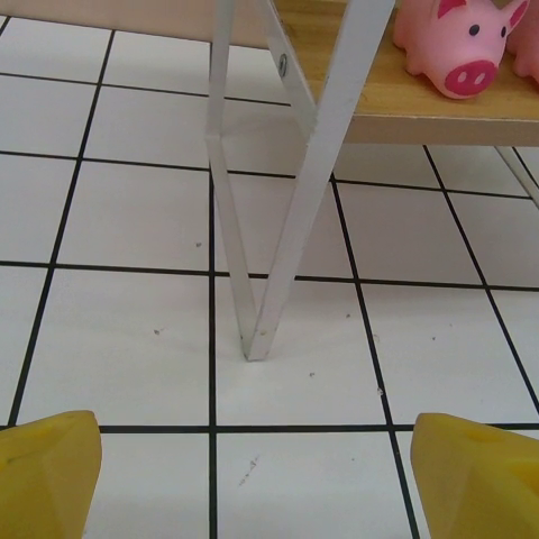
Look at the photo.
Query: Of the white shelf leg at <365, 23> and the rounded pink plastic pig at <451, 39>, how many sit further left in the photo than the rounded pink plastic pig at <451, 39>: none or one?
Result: one
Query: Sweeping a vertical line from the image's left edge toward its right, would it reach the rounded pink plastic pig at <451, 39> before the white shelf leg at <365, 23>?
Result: no
